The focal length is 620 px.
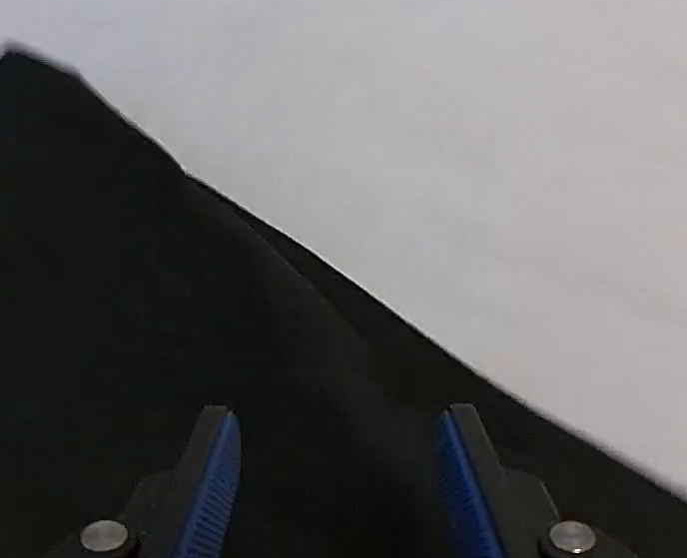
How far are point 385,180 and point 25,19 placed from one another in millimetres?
259

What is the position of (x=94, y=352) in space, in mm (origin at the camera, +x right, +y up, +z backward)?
(-82, -25, -191)

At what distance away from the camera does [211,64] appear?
1.003ft

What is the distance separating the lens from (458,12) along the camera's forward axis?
1.082ft

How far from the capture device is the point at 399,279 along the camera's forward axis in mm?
247

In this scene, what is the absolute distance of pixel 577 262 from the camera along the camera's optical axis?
0.835 ft

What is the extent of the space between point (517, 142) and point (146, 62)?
199 mm

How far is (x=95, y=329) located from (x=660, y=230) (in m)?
0.247

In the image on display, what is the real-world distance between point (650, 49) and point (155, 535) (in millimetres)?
371

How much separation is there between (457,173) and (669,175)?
115 millimetres

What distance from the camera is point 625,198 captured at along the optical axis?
27.2 centimetres

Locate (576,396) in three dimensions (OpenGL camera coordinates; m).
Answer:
(0.091, -0.046, -0.226)

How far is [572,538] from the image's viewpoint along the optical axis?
0.251 ft

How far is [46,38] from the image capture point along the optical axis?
1.052 feet

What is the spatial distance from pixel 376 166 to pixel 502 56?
108mm

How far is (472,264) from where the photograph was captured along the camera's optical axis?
9.92 inches

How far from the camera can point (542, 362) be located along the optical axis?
23.2 cm

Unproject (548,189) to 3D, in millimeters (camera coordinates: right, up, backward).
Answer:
(95, 41, -272)
